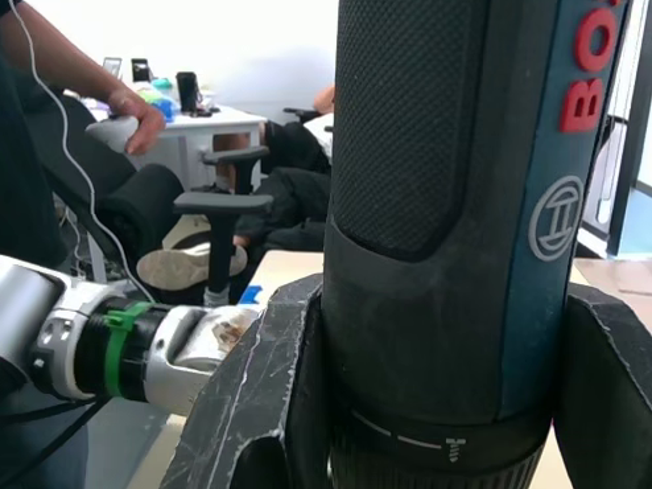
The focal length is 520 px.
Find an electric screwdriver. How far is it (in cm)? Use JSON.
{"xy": [479, 40], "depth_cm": 5.5}
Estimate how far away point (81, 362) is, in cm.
29.4
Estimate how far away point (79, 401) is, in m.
0.310
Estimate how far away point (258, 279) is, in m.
0.587
